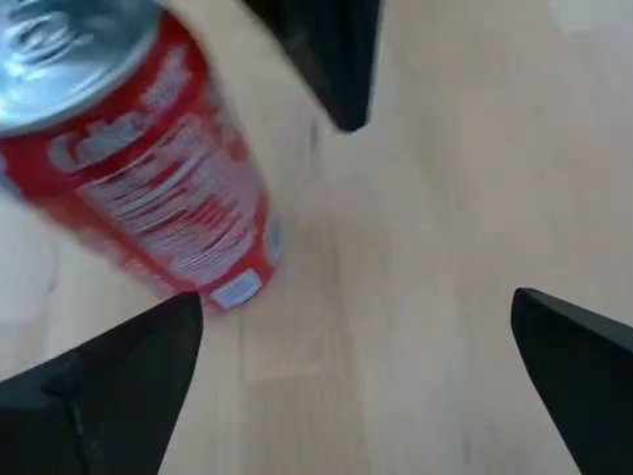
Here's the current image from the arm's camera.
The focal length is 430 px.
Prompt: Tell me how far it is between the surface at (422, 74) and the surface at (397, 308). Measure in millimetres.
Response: Straight line: 136 mm.

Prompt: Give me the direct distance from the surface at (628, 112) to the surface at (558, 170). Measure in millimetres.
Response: 51 mm or so.

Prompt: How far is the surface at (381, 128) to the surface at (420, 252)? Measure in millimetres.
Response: That's roughly 74 mm.

